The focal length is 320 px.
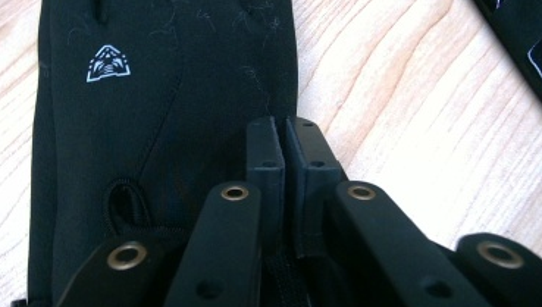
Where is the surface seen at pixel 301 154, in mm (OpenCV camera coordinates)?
(8, 0, 86)

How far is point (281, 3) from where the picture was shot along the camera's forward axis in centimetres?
12.1

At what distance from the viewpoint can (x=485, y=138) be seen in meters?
0.127

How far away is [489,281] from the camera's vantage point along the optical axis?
2.17 inches

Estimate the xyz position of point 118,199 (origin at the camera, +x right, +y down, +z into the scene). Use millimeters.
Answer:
(-44, 13, 91)

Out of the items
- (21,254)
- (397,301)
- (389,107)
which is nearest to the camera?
(397,301)

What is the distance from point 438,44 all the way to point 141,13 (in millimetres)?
121

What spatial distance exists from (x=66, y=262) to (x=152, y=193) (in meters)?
0.029

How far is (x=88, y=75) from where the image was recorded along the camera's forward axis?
0.100 m

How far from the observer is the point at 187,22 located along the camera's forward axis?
10.9cm

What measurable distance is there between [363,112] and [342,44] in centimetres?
3.2

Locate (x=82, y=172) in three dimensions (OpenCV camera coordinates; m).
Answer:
(-0.055, 0.006, 0.091)

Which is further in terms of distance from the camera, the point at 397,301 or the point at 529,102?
the point at 529,102

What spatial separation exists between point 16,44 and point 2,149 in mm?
44

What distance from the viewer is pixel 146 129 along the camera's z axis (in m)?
0.096

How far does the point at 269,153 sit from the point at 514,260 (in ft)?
0.181

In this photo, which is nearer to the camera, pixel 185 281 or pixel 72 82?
pixel 185 281

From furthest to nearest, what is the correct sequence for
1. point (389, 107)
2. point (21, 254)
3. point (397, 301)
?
point (389, 107)
point (21, 254)
point (397, 301)

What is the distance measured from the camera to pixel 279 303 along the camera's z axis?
88 mm

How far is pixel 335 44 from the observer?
0.134 m

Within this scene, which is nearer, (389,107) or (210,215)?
(210,215)

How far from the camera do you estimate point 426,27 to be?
141 mm

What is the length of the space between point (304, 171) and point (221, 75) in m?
0.046
